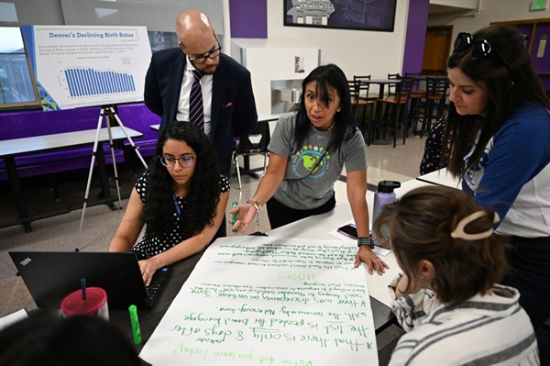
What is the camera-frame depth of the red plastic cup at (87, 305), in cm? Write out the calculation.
Opposite edges: (60, 304), (108, 308)
True span across the view ≈ 10.5 cm
Apparent span = sqrt((108 - 60)^2 + (308 - 304)^2) = 48 px
Focal length ≈ 360 px
Distance = focal length * true span / apparent span = 360 * 10.5 / 48 = 78.8 cm
